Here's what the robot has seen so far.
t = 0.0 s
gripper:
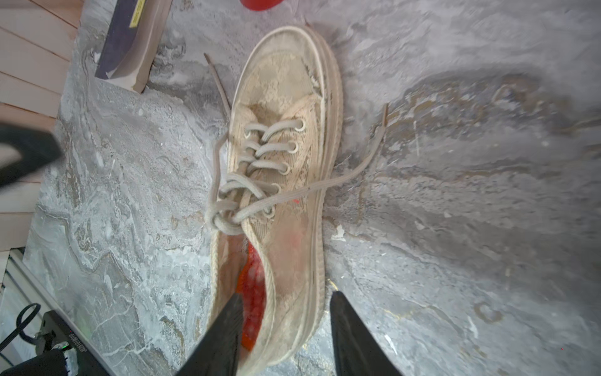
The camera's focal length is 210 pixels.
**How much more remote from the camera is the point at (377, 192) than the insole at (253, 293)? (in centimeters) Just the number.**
3.4

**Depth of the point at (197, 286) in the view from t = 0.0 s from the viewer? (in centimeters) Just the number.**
24.1

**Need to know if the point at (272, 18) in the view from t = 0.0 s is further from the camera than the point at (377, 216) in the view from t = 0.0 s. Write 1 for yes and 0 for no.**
1

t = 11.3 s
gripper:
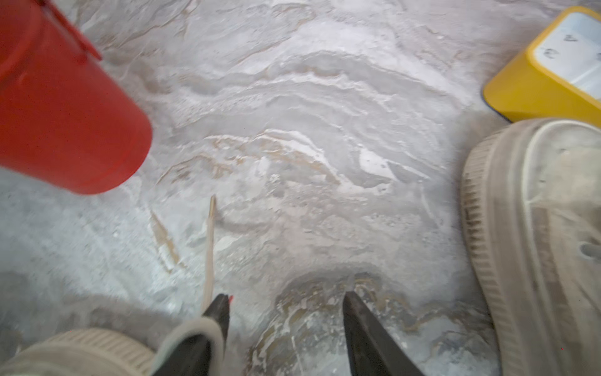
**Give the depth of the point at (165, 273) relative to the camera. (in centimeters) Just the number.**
16.1

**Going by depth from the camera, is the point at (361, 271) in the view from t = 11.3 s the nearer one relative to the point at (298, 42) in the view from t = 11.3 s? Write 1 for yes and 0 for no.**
1

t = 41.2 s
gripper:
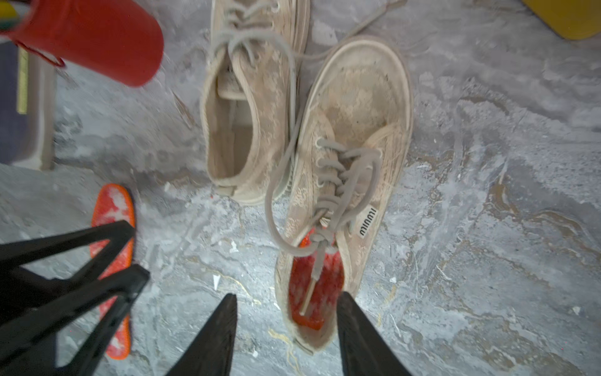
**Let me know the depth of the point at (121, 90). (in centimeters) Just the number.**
29.9

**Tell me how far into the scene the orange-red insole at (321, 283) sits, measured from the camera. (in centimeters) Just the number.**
16.7

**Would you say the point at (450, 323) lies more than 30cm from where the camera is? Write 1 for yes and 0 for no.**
0

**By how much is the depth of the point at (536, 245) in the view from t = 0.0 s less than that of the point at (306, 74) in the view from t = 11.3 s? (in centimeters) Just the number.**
9.0

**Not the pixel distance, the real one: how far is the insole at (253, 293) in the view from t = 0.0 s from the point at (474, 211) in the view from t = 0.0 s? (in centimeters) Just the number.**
16.3

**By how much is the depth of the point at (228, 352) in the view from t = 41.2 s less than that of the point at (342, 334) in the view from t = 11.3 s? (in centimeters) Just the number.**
8.4

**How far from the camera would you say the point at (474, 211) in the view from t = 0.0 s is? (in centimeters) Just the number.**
14.8

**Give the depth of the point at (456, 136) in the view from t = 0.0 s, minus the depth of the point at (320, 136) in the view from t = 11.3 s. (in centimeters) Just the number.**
-4.3

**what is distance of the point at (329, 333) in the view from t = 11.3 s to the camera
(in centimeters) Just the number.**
14.6

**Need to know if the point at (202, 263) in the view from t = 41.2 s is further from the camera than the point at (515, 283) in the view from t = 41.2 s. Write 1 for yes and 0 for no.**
1

